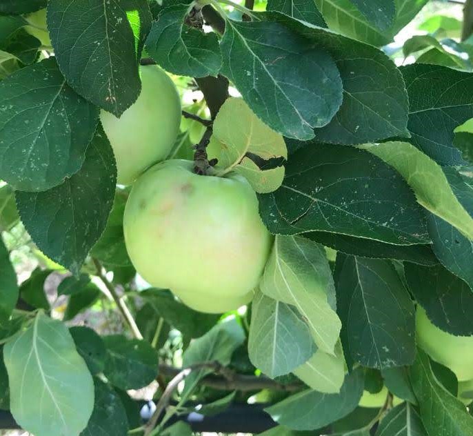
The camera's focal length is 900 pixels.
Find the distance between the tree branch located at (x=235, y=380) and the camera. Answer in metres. Around 0.734m
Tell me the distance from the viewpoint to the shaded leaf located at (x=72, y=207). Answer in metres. Around 0.451m
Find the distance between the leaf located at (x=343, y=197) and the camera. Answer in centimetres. Around 42.5cm
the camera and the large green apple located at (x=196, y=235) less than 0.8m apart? Yes
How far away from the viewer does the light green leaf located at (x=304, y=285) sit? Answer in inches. Around 17.8in
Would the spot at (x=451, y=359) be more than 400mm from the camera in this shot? Yes
